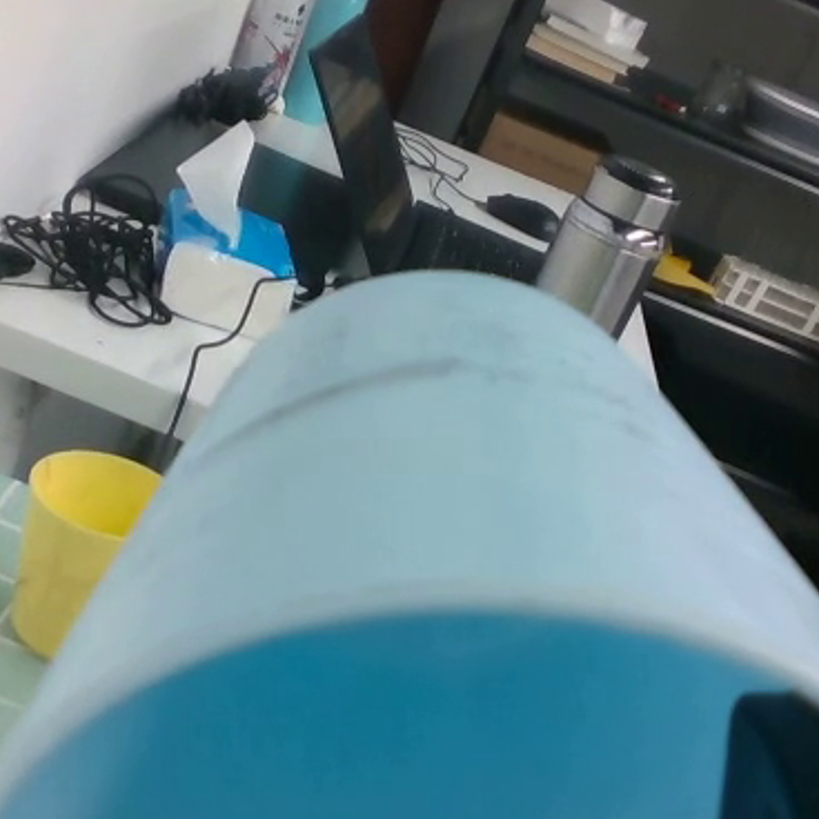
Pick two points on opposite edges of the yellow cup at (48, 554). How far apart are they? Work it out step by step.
Real span ≈ 9.1 cm
Endpoints: (11, 615), (109, 455)
Apparent span = sqrt((109 - 11)^2 + (615 - 455)^2) = 188 px
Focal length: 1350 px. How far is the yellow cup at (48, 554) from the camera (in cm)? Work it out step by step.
Depth = focal length * real span / apparent span = 1350 * 9.1 / 188 = 65.3 cm
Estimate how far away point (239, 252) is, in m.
1.158
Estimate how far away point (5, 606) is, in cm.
68.0
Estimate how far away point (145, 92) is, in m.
1.381
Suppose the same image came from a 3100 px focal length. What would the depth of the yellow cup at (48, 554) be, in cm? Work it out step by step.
Depth = focal length * real span / apparent span = 3100 * 9.1 / 188 = 150.1 cm
